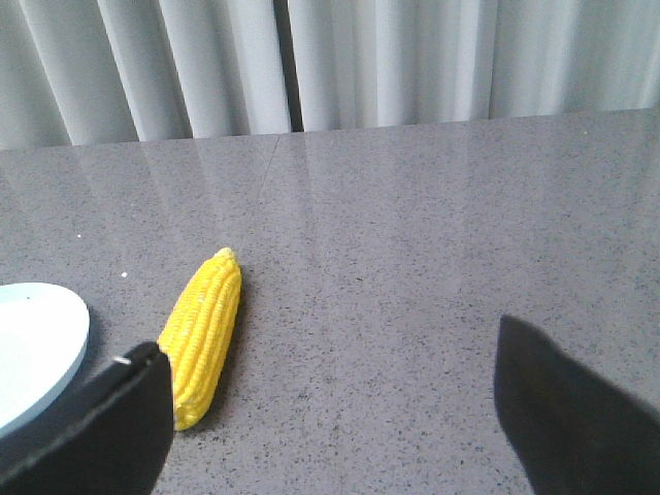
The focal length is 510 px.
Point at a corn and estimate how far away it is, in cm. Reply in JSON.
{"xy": [196, 335], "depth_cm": 35.5}
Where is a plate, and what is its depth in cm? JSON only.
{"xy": [44, 317], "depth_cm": 44.8}
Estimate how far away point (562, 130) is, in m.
0.687
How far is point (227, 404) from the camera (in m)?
0.362
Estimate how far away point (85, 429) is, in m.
0.080
